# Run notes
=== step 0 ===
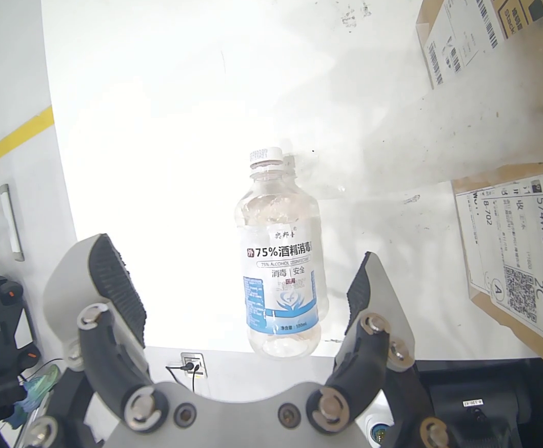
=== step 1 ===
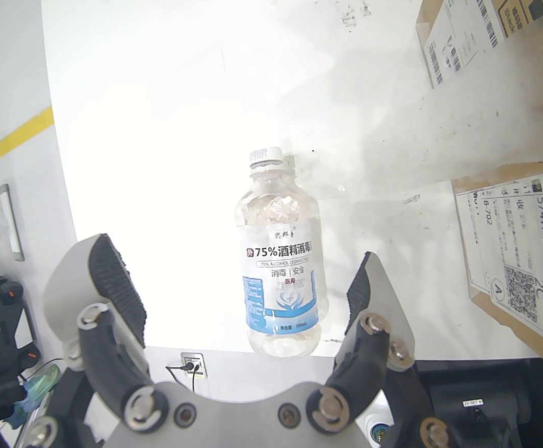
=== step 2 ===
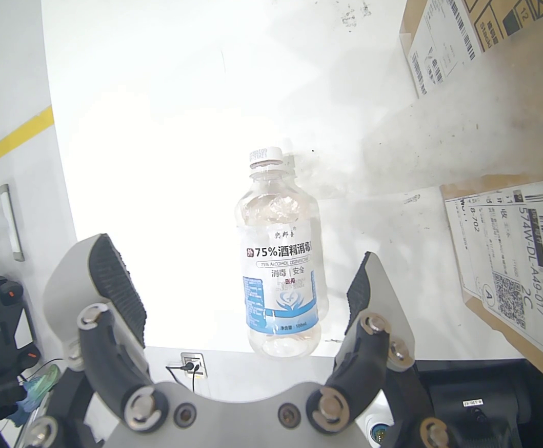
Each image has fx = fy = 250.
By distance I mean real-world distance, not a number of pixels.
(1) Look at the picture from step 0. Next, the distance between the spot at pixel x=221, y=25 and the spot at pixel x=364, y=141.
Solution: Straight line: 18.8cm.
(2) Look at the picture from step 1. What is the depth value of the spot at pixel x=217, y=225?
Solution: 26.9cm, roughly.
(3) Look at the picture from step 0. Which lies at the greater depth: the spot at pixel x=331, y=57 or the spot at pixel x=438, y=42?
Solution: The spot at pixel x=331, y=57.
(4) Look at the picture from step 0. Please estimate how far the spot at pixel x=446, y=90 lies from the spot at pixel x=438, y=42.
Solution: Best guess: 3.3cm.
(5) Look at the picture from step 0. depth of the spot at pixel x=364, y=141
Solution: Roughly 22.8cm.
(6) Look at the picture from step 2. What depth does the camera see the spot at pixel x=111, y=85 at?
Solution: Around 29.3cm.
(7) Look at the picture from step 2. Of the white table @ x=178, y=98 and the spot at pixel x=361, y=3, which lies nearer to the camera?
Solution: Looks like the spot at pixel x=361, y=3.
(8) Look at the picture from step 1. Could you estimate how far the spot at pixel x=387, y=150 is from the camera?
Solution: Maybe 22.5cm.
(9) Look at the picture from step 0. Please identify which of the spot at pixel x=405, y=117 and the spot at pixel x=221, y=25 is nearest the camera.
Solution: The spot at pixel x=405, y=117 is the nearer one.
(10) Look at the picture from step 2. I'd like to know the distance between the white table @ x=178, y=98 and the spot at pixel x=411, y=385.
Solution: Straight line: 31.0cm.
